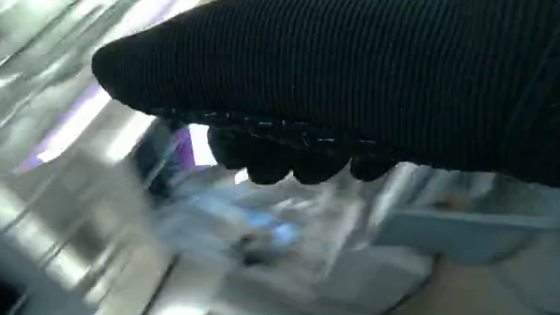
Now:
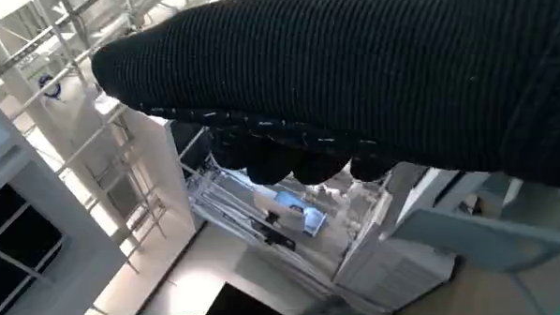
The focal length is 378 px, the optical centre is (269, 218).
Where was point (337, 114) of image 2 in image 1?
on the gripper
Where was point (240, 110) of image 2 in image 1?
on the gripper
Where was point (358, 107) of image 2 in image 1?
on the gripper
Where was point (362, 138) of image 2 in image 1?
on the gripper
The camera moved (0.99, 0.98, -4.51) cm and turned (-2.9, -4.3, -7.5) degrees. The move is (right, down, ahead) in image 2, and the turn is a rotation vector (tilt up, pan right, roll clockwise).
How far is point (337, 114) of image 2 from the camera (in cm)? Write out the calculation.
Match in image 1: it moves with the camera, so can't triangulate
Estimated depth: about 8.5 cm
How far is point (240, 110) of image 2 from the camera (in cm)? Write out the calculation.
Match in image 1: it moves with the camera, so can't triangulate
Estimated depth: about 9.2 cm
